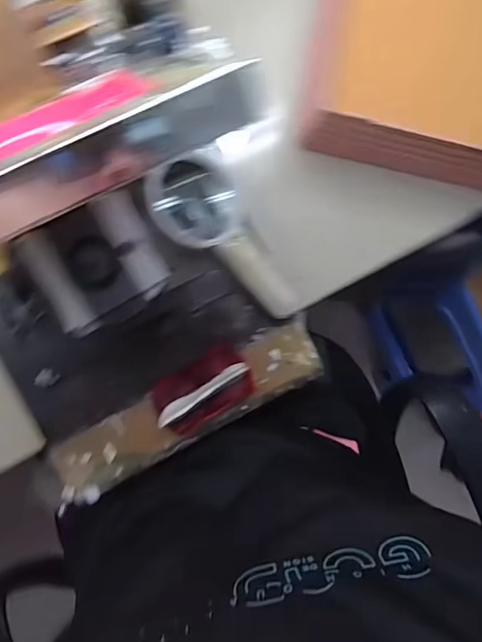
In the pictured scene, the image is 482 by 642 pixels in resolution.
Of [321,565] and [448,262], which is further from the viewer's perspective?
[448,262]

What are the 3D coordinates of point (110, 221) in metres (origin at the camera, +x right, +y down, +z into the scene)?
(-0.091, -0.070, 0.331)

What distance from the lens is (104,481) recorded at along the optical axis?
1.390 ft

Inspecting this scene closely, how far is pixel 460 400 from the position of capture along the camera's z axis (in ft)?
1.721

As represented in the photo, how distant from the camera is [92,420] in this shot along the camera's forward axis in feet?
1.369

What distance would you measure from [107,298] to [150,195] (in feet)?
0.304

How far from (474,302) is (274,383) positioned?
18.73 inches

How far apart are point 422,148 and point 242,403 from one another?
26.2 cm

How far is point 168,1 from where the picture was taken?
38.2 cm

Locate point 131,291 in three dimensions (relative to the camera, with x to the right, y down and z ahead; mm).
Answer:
(-79, -21, 342)

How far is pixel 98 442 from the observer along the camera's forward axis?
1.371 feet

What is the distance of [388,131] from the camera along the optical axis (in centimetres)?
35.8

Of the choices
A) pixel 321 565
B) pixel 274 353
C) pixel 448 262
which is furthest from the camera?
pixel 448 262

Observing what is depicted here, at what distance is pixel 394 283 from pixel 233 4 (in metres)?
0.655

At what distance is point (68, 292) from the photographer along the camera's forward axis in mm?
336

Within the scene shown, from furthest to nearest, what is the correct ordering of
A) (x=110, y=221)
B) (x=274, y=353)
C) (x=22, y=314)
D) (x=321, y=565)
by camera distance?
(x=274, y=353), (x=22, y=314), (x=110, y=221), (x=321, y=565)

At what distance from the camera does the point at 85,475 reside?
419 mm

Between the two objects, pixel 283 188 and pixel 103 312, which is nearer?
pixel 103 312

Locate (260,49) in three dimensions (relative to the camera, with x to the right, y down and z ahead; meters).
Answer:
(0.018, -0.257, 0.449)

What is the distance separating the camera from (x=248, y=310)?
1.392 ft

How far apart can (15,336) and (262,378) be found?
0.706 feet

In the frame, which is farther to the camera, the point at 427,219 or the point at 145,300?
the point at 427,219

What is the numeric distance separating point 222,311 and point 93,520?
8.53 inches
